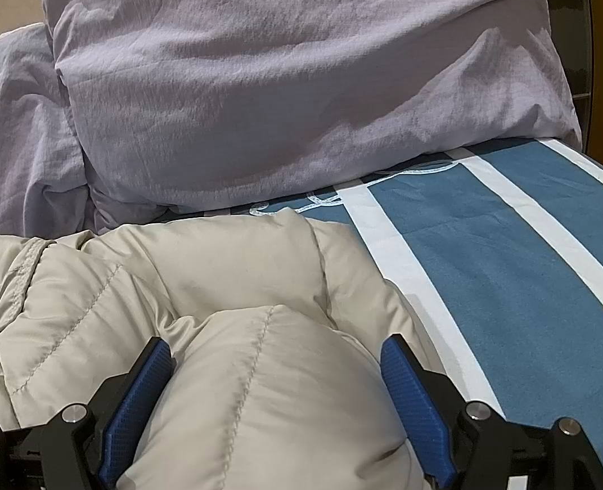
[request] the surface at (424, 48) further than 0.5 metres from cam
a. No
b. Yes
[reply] a
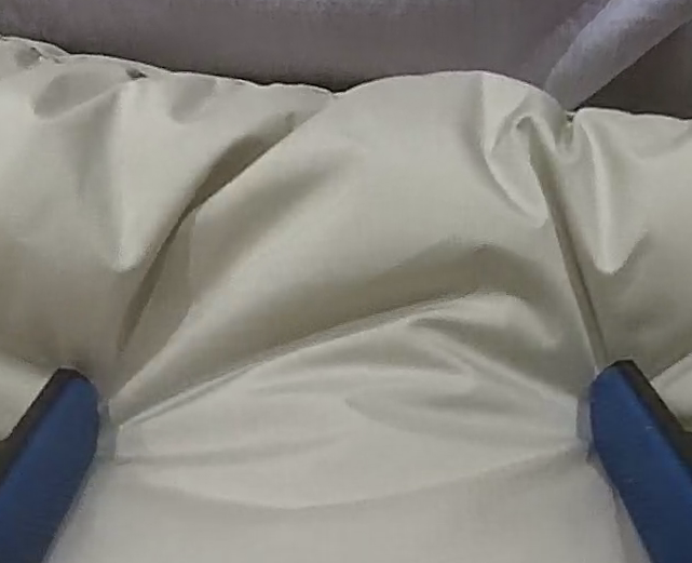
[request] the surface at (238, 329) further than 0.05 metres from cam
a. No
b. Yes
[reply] b
